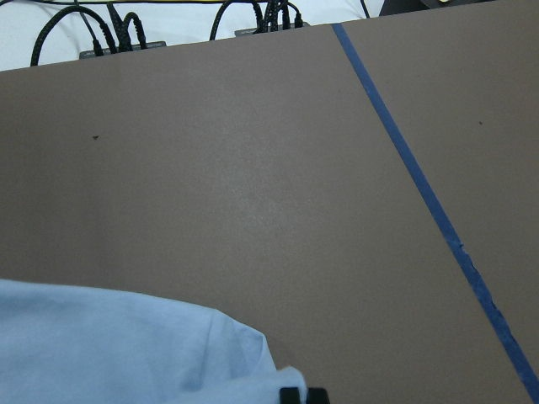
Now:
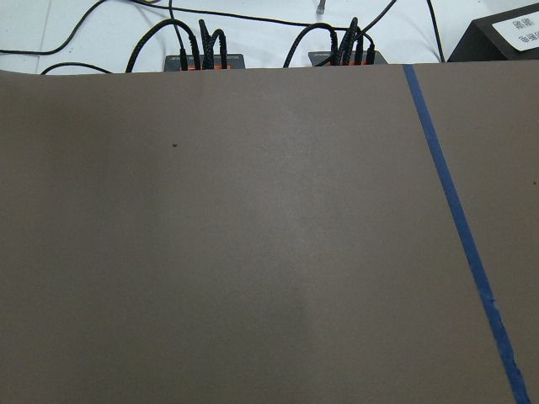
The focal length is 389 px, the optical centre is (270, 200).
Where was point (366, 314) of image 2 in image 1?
[335, 283]
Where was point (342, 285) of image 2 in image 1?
[304, 257]
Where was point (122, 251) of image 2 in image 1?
[48, 263]
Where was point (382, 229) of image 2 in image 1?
[337, 192]
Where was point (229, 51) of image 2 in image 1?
[149, 39]
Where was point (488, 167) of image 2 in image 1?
[433, 114]
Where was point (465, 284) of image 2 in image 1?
[430, 233]
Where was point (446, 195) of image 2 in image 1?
[397, 148]
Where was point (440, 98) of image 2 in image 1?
[374, 52]
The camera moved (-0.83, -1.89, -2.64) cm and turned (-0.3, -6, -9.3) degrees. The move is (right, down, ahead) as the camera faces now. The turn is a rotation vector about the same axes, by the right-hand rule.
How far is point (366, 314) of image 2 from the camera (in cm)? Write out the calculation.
In image 1: (335, 283)
Lens distortion: small
With the camera's turn undone = (335, 283) rotated by (0.3, 6, 9.3) degrees = (363, 296)
Shift in y = 296 − 314 = -18 px
Pixels from centre = 296 − 200 = 96 px
Depth = (focal length × move down − pixels from centre × move ahead) ÷ shift = (389 × (-1.89) − 96 × (-2.64)) ÷ (-18) = (-735.21 − (-253.44)) ÷ (-18) = -481.77 ÷ (-18) = 26.8 cm
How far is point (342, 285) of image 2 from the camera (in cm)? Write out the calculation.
In image 1: (304, 257)
Lens distortion: small
With the camera's turn undone = (304, 257) rotated by (0.3, 6, 9.3) degrees = (336, 264)
Shift in y = 264 − 285 = -21 px
Pixels from centre = 264 − 200 = 64 px
Depth = (focal length × move down − pixels from centre × move ahead) ÷ shift = (389 × (-1.89) − 64 × (-2.64)) ÷ (-21) = (-735.21 − (-168.96)) ÷ (-21) = -566.25 ÷ (-21) = 27.0 cm
